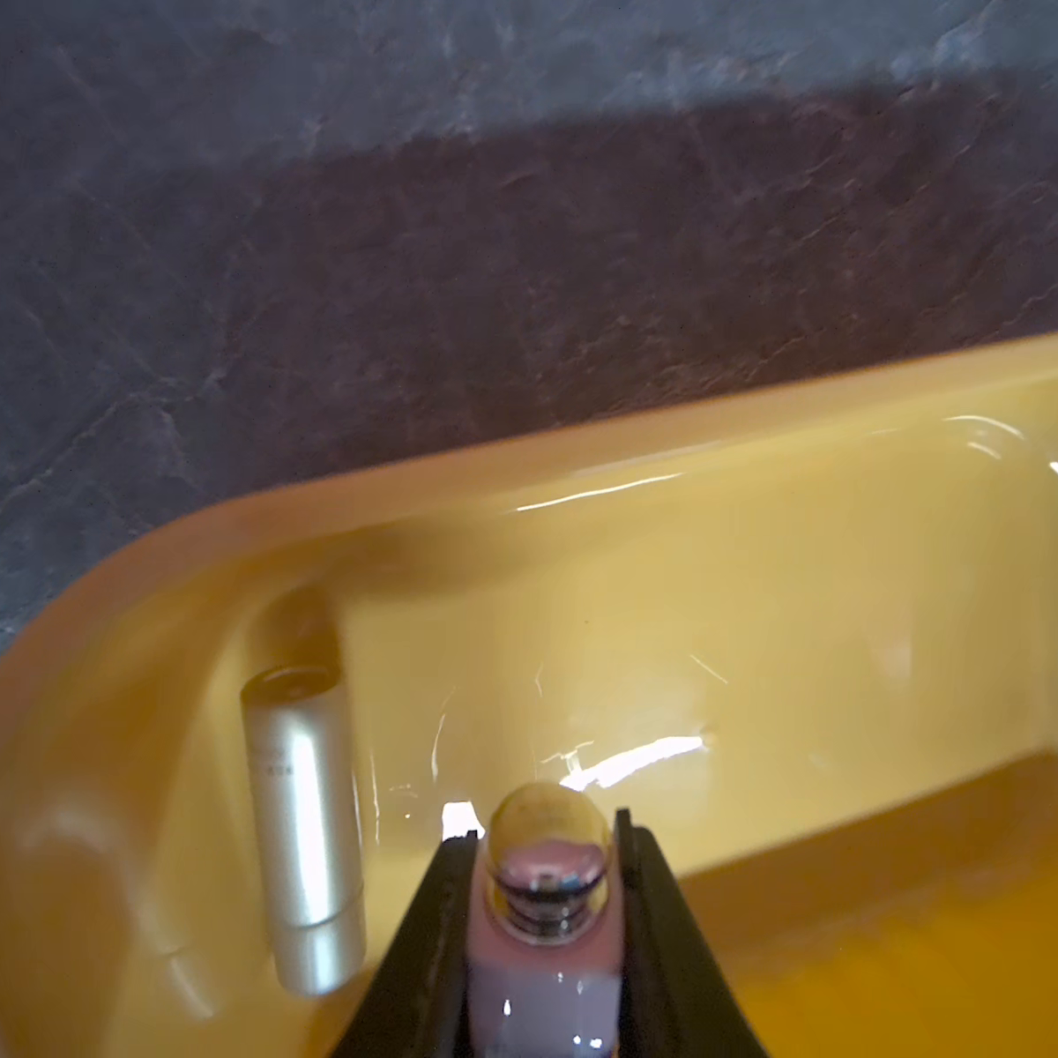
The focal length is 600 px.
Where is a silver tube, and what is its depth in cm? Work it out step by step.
Location: (295, 711)
Edge pixels: (290, 668), (326, 992)
Size in pixels = sqrt((326 - 290)**2 + (992 - 668)**2) = 326 px
Actual size ~ 6.8 cm
Distance = focal length * actual size / size in pixels = 600 * 6.8 / 326 = 12.5 cm
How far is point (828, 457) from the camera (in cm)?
14.6
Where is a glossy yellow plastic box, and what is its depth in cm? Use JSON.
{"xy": [953, 633], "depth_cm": 16.4}
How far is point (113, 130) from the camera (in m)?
0.113
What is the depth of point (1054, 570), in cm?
16.5
